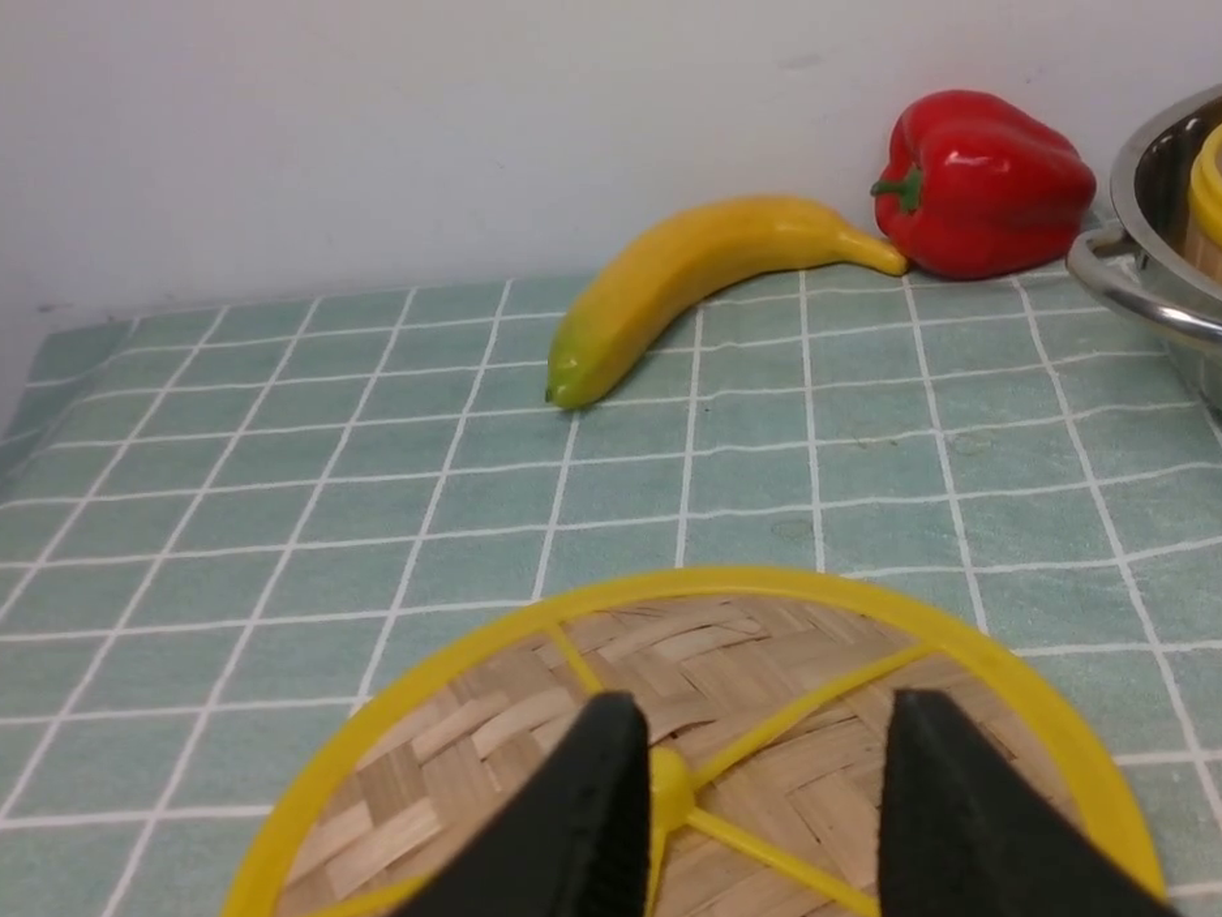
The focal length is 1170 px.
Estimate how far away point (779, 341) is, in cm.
50.7
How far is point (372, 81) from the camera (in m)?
0.53
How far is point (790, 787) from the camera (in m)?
0.27
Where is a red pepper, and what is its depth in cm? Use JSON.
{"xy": [977, 183], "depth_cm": 49.3}
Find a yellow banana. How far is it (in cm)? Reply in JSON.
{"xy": [697, 282], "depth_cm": 52.6}
